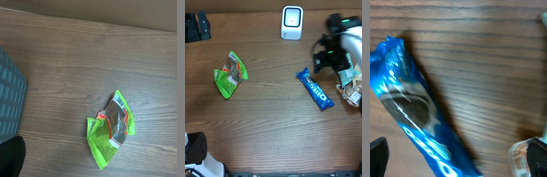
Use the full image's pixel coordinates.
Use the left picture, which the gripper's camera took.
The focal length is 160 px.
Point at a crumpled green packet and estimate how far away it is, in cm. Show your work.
Pixel: (111, 126)
Edges: (90, 147), (130, 110)
Span in pixels = √((130 − 90)² + (147 − 110)²) = 54 px
Actual span ≈ 14.5 cm
Distance = focal length × actual span / span in pixels = 160 × 14.5 / 54 = 43.0 cm
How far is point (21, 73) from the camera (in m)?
0.423
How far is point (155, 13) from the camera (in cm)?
48.6
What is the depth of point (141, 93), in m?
0.492
